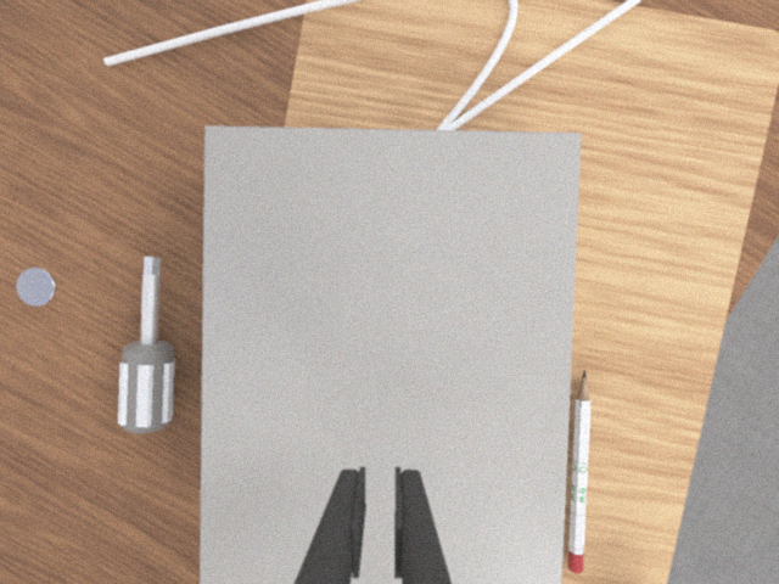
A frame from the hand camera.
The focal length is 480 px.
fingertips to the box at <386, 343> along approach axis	55 millimeters
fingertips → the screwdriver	162 millimeters
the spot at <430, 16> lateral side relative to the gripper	Right
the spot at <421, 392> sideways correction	Right 16 millimeters
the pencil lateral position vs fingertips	Right 109 millimeters
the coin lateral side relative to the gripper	Left
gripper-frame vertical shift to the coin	Up 44 millimeters
